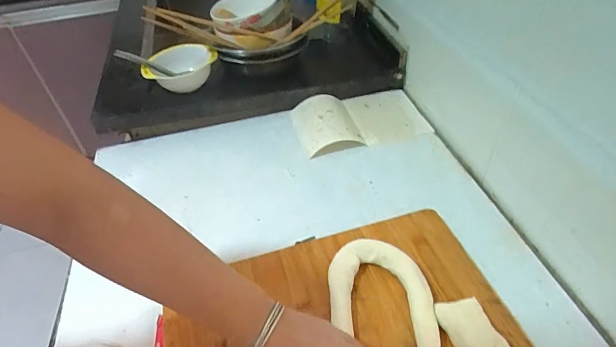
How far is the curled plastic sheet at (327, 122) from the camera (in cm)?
70.9
